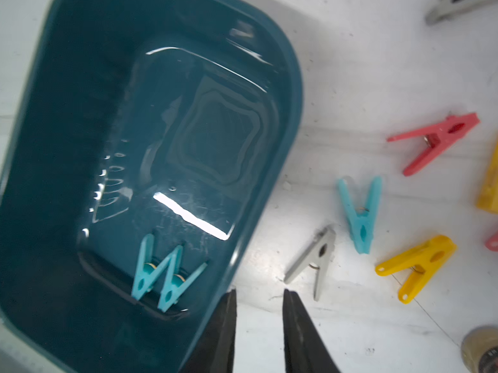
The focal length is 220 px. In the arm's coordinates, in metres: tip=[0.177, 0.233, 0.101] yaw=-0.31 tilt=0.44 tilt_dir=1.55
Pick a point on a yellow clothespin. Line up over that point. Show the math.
Yellow clothespin: at (426, 257)
Where the gripper would land: (276, 241)
Offset right in the image: about 0.110 m
Offset up in the image: about -0.004 m
Image right, in the arm's axes = (cos(yaw), sin(yaw)) = (cos(-0.31), sin(-0.31)) = (0.952, -0.305)
Image up, in the arm's axes = (-sin(yaw), cos(yaw)) = (0.305, 0.952)
Move = offset right * image right + offset up * image up = 0.110 * (0.952, -0.305) + (-0.004) * (0.305, 0.952) = (0.103, -0.037) m
New position = tip + move = (0.177, 0.233) + (0.103, -0.037) = (0.280, 0.196) m
Distance to move = sqrt(0.103^2 + (-0.037)^2) = 0.109 m
Lined up to begin with (within 0.02 m)? 0.109 >= 0.02, so no
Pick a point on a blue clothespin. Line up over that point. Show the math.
Blue clothespin: at (362, 220)
Where the gripper would land: (276, 241)
Offset right in the image: about 0.066 m
Offset up in the image: about 0.021 m
Image right, in the arm's axes = (cos(yaw), sin(yaw)) = (cos(-0.31), sin(-0.31)) = (0.952, -0.305)
Image up, in the arm's axes = (-sin(yaw), cos(yaw)) = (0.305, 0.952)
Move = offset right * image right + offset up * image up = 0.066 * (0.952, -0.305) + 0.021 * (0.305, 0.952) = (0.069, 0.000) m
New position = tip + move = (0.177, 0.233) + (0.069, 0.000) = (0.246, 0.233) m
Distance to move = sqrt(0.069^2 + 0.000^2) = 0.069 m
Lined up to begin with (within 0.02 m)? 0.069 >= 0.02, so no
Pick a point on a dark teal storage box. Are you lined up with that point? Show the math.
Dark teal storage box: at (162, 105)
Where the gripper would land: (276, 241)
Offset right in the image: about -0.099 m
Offset up in the image: about 0.108 m
Image right, in the arm's axes = (cos(yaw), sin(yaw)) = (cos(-0.31), sin(-0.31)) = (0.952, -0.305)
Image up, in the arm's axes = (-sin(yaw), cos(yaw)) = (0.305, 0.952)
Move = offset right * image right + offset up * image up = -0.099 * (0.952, -0.305) + 0.108 * (0.305, 0.952) = (-0.061, 0.133) m
New position = tip + move = (0.177, 0.233) + (-0.061, 0.133) = (0.116, 0.366) m
Distance to move = sqrt((-0.061)^2 + 0.133^2) = 0.146 m
Lined up (within 0.02 m)? 0.146 >= 0.02, so no
